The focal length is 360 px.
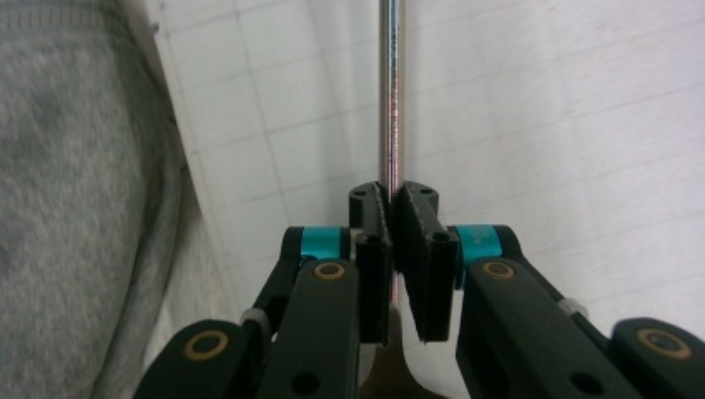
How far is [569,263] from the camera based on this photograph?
0.373 feet

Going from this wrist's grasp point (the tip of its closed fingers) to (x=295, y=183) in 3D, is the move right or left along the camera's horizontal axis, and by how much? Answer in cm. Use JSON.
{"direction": "left", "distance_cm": 2.7}

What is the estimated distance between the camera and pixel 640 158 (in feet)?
0.368

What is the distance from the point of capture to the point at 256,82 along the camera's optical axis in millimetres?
116

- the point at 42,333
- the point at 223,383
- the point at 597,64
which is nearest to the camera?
the point at 223,383

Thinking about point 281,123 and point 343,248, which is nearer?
point 343,248

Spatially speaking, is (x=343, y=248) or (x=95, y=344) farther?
(x=95, y=344)

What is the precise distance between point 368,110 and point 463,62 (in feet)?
0.110

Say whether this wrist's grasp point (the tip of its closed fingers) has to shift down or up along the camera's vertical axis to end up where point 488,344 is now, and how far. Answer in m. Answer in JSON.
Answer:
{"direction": "down", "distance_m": 0.019}

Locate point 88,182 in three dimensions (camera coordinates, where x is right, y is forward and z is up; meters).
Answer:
(-0.117, 0.159, 0.007)

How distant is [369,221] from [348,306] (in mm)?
26

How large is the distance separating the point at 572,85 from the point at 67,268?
21.3cm

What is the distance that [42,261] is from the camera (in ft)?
0.519

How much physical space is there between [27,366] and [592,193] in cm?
23.2

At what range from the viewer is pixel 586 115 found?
0.369 ft

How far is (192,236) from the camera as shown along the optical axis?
19.3 cm

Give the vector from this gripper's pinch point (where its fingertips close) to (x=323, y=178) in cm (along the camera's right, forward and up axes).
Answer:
(-1.8, 0.4, 1.3)

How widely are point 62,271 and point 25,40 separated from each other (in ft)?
0.320

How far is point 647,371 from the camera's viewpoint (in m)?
0.050

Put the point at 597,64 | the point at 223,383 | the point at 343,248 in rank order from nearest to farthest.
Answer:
the point at 223,383
the point at 343,248
the point at 597,64

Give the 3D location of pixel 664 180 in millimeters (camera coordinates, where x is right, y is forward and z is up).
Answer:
(98, 112, 6)

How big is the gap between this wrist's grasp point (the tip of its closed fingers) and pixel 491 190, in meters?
0.036

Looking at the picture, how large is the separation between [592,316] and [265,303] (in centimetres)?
10.5

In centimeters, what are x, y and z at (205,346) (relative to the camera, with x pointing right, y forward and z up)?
(-2.3, 5.5, -2.3)

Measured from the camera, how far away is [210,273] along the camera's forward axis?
193mm

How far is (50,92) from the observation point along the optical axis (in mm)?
150
